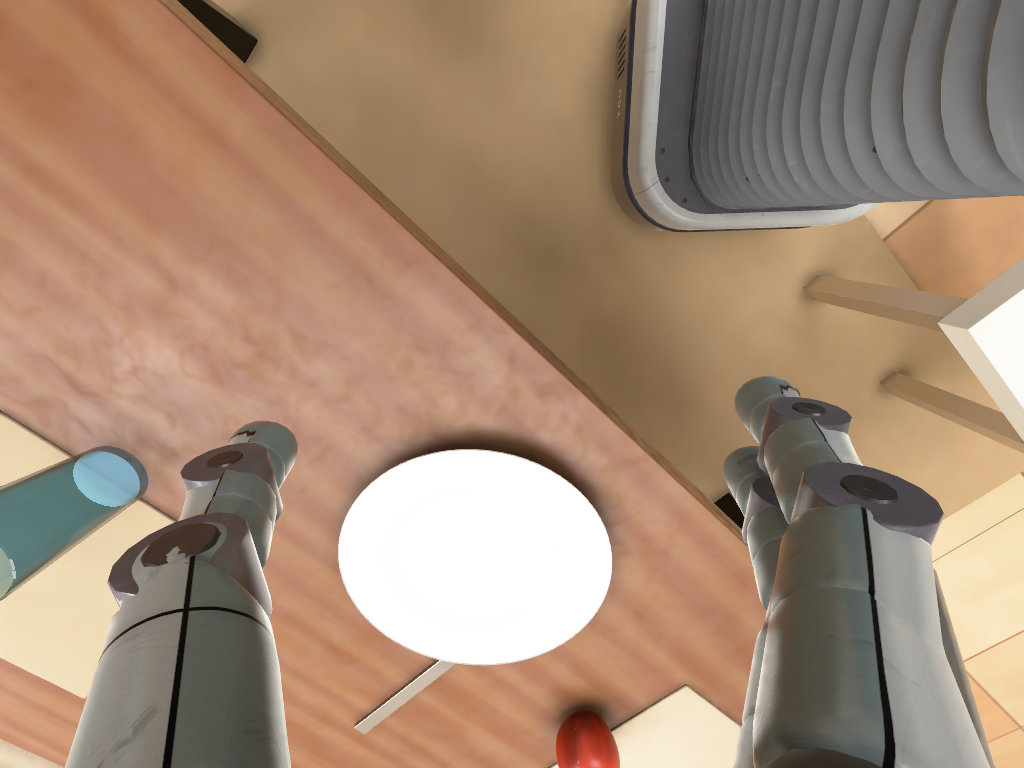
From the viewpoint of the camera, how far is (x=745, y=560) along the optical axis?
410mm

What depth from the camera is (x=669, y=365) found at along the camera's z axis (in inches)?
43.20

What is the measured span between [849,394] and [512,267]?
96.6 centimetres

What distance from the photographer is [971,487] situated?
3.972 ft

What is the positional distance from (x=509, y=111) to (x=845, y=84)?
685mm

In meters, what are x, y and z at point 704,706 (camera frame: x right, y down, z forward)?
(0.224, 0.375, 0.481)

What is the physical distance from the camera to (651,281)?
1.02 m

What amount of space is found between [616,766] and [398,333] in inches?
20.05

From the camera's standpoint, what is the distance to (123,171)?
0.30m

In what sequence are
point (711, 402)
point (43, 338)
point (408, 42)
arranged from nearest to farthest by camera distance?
point (43, 338) → point (408, 42) → point (711, 402)

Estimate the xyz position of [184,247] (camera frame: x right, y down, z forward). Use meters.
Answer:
(-0.249, -0.104, 0.315)

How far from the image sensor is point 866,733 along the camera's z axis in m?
0.04

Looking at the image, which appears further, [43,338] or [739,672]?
[739,672]

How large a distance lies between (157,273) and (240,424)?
0.14 metres

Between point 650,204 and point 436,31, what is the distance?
1.913 feet

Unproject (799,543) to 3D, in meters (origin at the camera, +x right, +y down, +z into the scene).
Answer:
(0.042, 0.023, 0.060)

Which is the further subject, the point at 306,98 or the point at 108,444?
the point at 306,98

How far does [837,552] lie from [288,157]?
36.1 cm

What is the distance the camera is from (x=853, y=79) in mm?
362

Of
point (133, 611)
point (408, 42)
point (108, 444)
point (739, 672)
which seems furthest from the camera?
point (408, 42)

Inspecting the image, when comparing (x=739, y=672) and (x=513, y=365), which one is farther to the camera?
(x=739, y=672)

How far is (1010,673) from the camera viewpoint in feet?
4.91

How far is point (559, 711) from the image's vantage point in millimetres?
495
